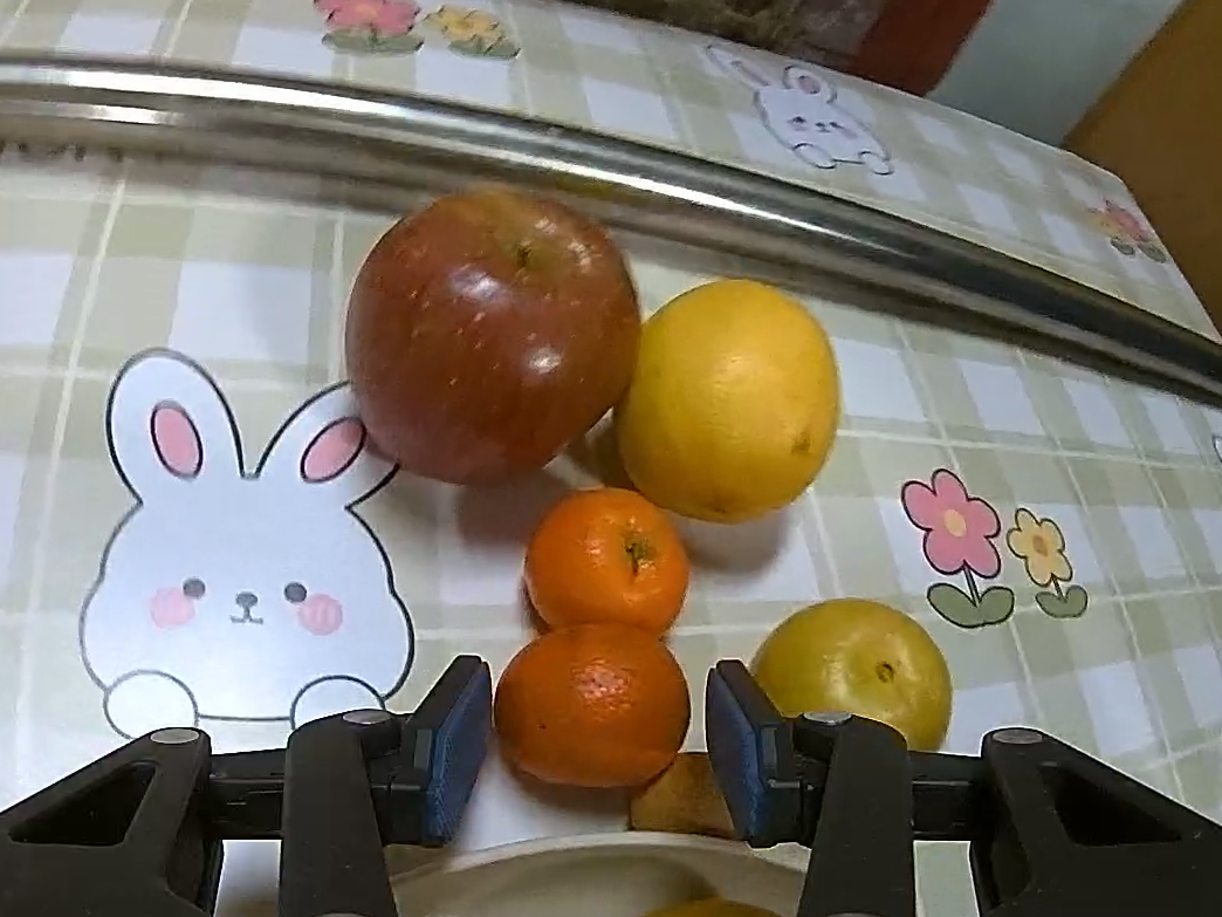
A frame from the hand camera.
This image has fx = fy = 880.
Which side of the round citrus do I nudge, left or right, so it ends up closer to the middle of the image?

Right.

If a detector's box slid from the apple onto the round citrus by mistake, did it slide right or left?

Right.

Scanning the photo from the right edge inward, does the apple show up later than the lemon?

Yes.

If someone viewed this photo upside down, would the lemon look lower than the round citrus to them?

Yes.

